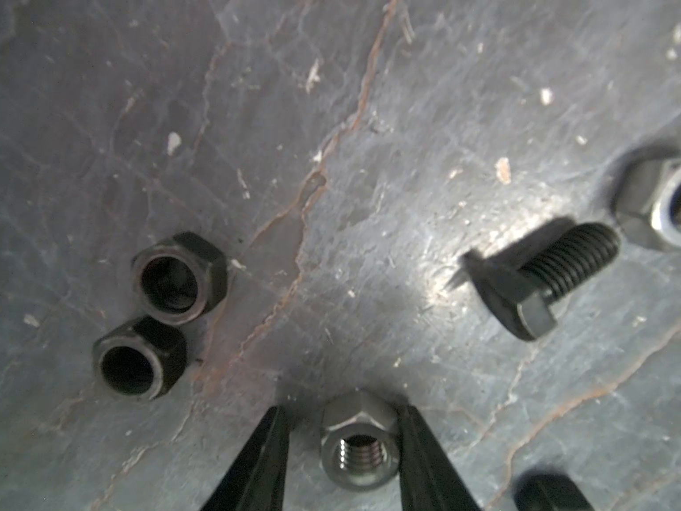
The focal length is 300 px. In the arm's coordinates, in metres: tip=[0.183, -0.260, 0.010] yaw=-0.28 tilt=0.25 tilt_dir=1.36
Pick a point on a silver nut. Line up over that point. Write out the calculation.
Silver nut: pixel (358, 452)
Going straight down, the gripper lands at: (337, 427)
Offset right in the image ≈ 0.006 m
Offset up in the image ≈ -0.003 m
Image right, in the arm's axes = (cos(yaw), sin(yaw)) = (cos(-0.28), sin(-0.28)) = (0.961, -0.276)
Image up, in the arm's axes = (-sin(yaw), cos(yaw)) = (0.276, 0.961)
Move = offset right * image right + offset up * image up = 0.006 * (0.961, -0.276) + (-0.003) * (0.276, 0.961) = (0.005, -0.005) m
Goal = tip + move = (0.183, -0.260) + (0.005, -0.005) = (0.188, -0.265) m
Length of the move = sqrt(0.005^2 + (-0.005)^2) = 0.007 m
Lined up before moving (within 0.02 m)? 0.007 < 0.02, so yes
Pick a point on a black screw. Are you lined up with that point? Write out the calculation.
Black screw: pixel (539, 280)
Going straight down, the gripper lands at: (337, 427)
Offset right in the image ≈ 0.050 m
Offset up in the image ≈ 0.049 m
Image right, in the arm's axes = (cos(yaw), sin(yaw)) = (cos(-0.28), sin(-0.28)) = (0.961, -0.276)
Image up, in the arm's axes = (-sin(yaw), cos(yaw)) = (0.276, 0.961)
Move = offset right * image right + offset up * image up = 0.050 * (0.961, -0.276) + 0.049 * (0.276, 0.961) = (0.062, 0.033) m
Goal = tip + move = (0.183, -0.260) + (0.062, 0.033) = (0.245, -0.227) m
Length of the move = sqrt(0.062^2 + 0.033^2) = 0.070 m
Lined up (within 0.02 m)? 0.070 >= 0.02, so no
